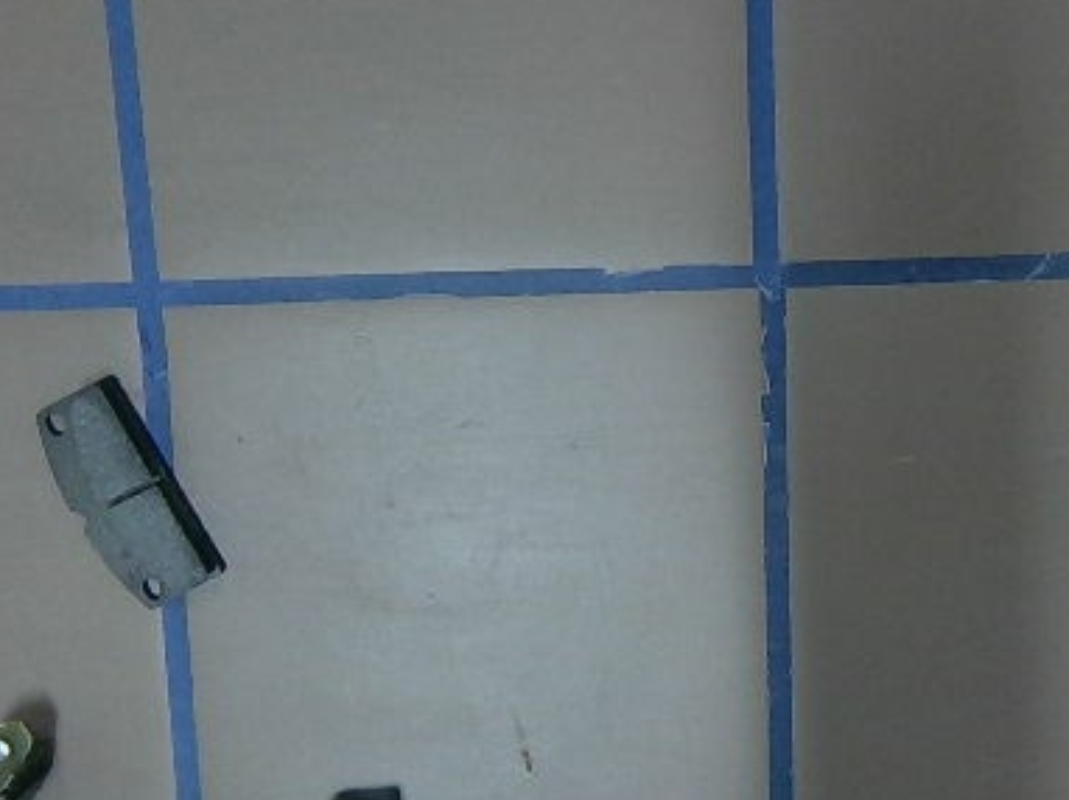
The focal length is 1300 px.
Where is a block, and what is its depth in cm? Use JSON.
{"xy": [130, 532], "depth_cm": 50.6}
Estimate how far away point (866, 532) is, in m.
0.514
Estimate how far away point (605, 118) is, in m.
0.492
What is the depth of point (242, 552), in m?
0.516
